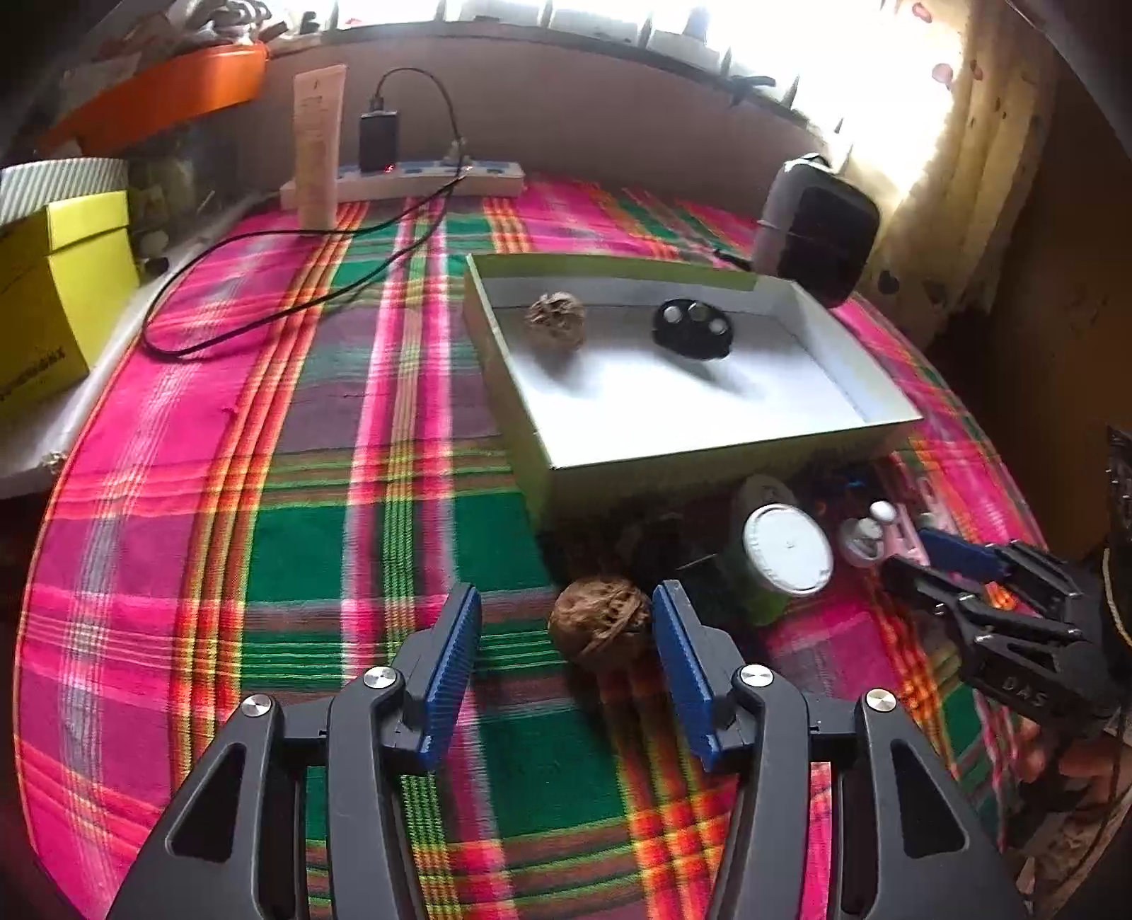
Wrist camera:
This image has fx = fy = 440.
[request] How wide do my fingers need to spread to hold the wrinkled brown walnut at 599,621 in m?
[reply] 0.028
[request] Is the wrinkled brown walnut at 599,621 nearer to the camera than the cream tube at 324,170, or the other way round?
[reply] wrinkled brown walnut
